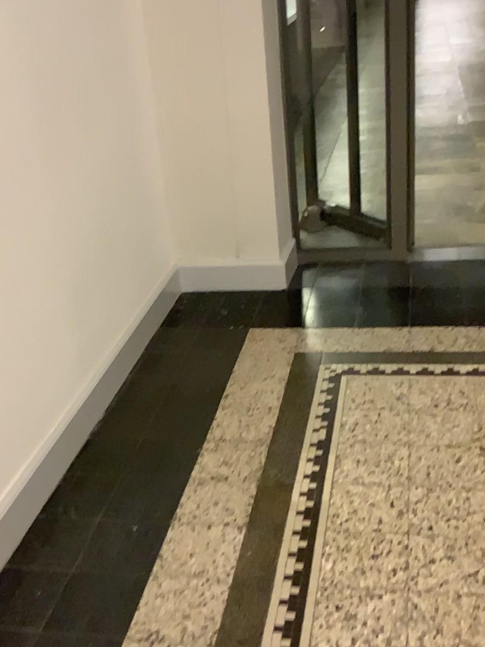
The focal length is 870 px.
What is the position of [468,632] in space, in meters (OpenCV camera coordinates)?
(0.47, 0.65, 1.83)

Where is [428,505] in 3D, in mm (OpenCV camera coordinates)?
(478, 468, 2243)

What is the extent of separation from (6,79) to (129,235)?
1.05 metres

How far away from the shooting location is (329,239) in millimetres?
3865

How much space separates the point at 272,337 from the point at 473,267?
1023 mm

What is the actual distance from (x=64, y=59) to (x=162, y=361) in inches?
43.3

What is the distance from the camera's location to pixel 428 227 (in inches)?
168

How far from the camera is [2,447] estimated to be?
7.29 feet

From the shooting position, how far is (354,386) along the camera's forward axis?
285cm

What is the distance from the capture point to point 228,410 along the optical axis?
2.76 metres

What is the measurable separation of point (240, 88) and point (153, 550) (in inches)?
75.4

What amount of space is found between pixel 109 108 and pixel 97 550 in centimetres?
156

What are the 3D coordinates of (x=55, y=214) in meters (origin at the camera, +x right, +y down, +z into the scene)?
(-0.55, -0.32, 2.54)

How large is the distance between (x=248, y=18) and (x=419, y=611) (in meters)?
2.26

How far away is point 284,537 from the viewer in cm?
217

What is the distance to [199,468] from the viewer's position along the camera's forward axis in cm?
247

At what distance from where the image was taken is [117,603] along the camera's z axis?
1984 millimetres

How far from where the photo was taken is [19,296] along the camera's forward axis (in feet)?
7.55
